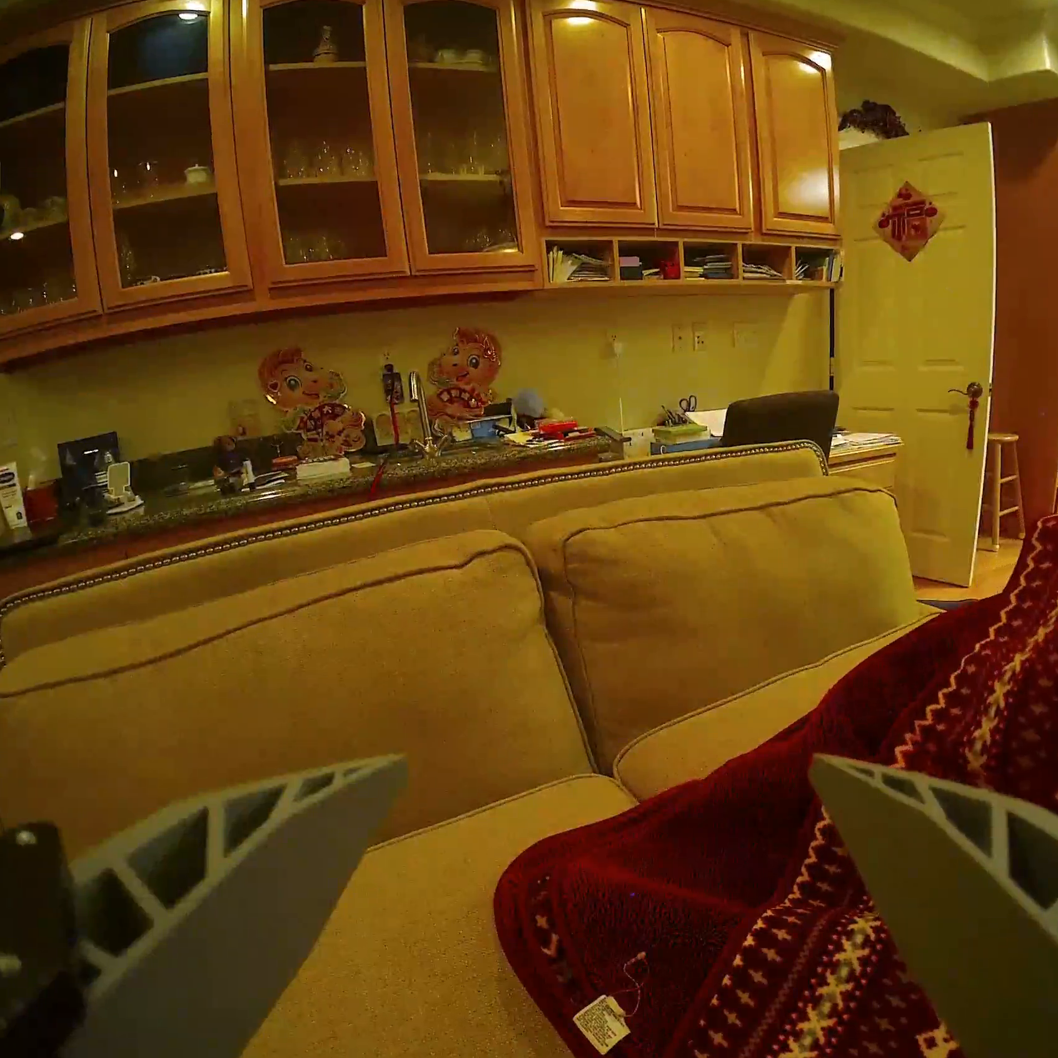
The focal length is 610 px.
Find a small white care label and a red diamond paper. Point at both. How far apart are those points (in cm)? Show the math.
Small white care label: at (604, 1026), depth ≈ 35.0 cm
Red diamond paper: at (910, 216), depth ≈ 237.2 cm
Difference across the image ≈ 231.5 cm
Depth difference = 237.2 − 35.0 = 202.2 cm
Straight-line distance = √(difference across the image² + depth difference²) = √(231.5² + 202.2²) = 307.4 cm
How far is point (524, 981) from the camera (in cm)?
39.9
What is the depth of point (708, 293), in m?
2.43
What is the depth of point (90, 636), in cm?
59.6
